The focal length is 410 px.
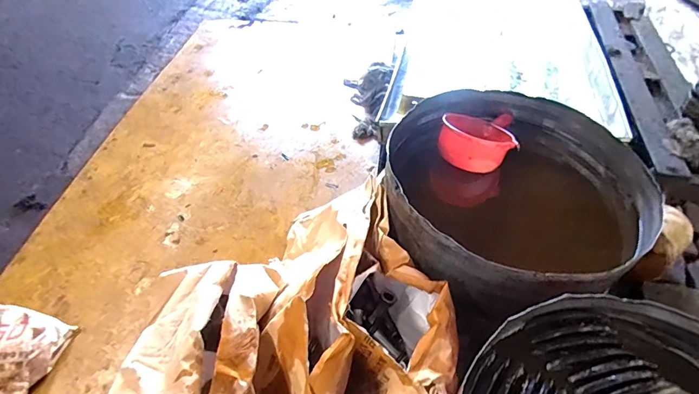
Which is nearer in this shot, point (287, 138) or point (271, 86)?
point (287, 138)

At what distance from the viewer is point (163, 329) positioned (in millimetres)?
795

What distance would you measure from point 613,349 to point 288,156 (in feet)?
3.32

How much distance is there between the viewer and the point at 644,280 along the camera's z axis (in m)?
0.93

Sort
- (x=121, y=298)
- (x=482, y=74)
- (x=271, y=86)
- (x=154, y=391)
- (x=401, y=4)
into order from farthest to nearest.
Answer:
(x=401, y=4) > (x=271, y=86) > (x=482, y=74) > (x=121, y=298) > (x=154, y=391)

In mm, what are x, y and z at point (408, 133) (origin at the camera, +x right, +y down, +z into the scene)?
(145, -154, 993)

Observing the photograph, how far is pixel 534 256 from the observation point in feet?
3.35

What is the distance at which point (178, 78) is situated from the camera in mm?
1633

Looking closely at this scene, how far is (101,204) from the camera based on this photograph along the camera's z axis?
126.3 cm

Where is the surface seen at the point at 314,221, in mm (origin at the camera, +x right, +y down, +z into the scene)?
(-92, 64, 1048)

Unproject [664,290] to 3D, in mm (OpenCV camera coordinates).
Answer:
(716, 213, 924)

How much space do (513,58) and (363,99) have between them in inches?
21.86

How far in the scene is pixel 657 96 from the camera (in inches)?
51.56

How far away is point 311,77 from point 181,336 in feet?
3.76

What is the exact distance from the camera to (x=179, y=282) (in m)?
0.87

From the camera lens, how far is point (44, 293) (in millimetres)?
1063

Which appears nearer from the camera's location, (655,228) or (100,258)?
(655,228)

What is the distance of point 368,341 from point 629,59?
1428 millimetres

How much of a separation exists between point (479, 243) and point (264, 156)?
0.73m

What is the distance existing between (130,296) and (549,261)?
105.8 cm

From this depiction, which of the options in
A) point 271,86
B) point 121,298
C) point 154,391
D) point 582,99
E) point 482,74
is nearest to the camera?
point 154,391

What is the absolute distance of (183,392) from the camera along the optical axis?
70.3cm
